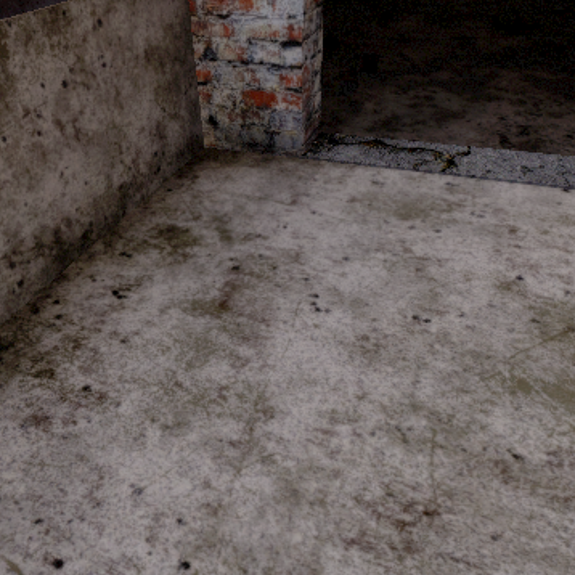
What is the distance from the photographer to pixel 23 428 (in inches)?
48.1

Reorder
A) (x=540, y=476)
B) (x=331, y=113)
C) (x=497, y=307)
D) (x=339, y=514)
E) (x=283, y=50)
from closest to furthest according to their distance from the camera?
(x=339, y=514) < (x=540, y=476) < (x=497, y=307) < (x=283, y=50) < (x=331, y=113)

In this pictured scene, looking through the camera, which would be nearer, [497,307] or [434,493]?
[434,493]

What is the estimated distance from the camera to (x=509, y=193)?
2.11 meters

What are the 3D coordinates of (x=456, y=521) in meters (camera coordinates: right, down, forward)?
(0.32, 0.45, 1.08)

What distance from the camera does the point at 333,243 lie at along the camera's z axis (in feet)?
6.06

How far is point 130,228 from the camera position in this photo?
76.2 inches

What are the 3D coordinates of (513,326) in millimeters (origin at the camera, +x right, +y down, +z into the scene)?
(614, 103, 1515)

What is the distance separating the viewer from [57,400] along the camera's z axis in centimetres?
129

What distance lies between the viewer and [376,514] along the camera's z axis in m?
1.09

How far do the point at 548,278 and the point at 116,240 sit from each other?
57.5 inches

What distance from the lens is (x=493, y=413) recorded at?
4.22ft

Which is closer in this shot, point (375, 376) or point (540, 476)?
point (540, 476)

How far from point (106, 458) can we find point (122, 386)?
0.70 ft

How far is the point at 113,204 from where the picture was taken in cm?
191

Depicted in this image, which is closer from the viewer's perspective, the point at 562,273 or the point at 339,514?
the point at 339,514

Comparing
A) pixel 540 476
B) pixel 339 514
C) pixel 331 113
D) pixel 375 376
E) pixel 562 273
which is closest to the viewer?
pixel 339 514

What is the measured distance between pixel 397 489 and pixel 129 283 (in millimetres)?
1021

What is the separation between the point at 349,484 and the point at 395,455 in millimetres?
130

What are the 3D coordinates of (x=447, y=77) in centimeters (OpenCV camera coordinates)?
(97, -131, 325)

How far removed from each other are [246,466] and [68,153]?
1150mm

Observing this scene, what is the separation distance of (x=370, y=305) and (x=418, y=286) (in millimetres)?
182

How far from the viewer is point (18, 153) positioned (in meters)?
1.42
